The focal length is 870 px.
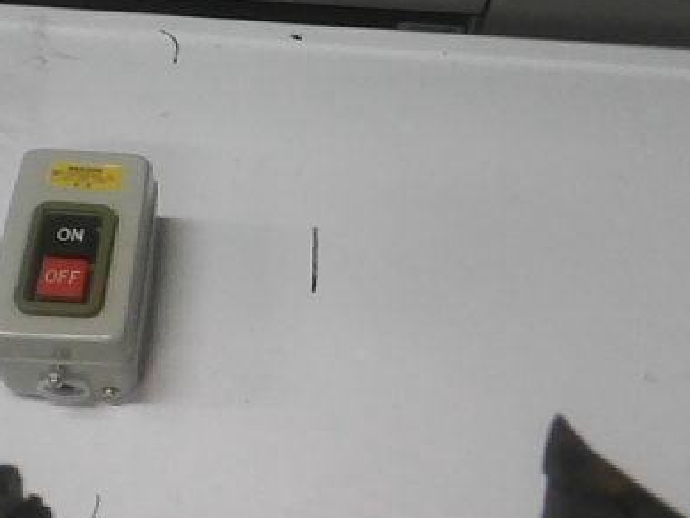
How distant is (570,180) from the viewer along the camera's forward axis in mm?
460

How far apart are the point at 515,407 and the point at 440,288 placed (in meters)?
0.07

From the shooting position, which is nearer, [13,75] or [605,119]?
[13,75]

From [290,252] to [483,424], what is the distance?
11.8 centimetres

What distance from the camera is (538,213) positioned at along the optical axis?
0.44m

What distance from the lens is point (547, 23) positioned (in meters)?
0.52

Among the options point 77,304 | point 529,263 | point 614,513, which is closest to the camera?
point 614,513

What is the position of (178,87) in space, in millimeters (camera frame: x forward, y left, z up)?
(466, 89, 92)

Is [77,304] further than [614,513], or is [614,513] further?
[77,304]

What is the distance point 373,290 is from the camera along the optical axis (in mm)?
406

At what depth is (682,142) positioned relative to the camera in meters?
0.48

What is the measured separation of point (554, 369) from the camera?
393mm

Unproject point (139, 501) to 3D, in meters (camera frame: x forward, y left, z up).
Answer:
(0.334, 0.080, -0.094)

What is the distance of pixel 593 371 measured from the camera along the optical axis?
0.40 metres

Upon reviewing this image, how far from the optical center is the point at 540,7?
51.0 cm

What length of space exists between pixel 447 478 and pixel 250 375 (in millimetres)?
92

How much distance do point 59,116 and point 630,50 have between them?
32.1 centimetres

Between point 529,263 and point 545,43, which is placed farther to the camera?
point 545,43

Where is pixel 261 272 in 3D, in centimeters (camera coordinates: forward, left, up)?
(40.3, 3.9, -0.6)

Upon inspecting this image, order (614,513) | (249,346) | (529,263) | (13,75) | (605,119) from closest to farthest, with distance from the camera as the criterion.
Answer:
1. (614,513)
2. (249,346)
3. (529,263)
4. (13,75)
5. (605,119)

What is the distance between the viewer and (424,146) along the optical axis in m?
0.46

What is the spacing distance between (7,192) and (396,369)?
204 mm

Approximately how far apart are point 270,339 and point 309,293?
0.03 m
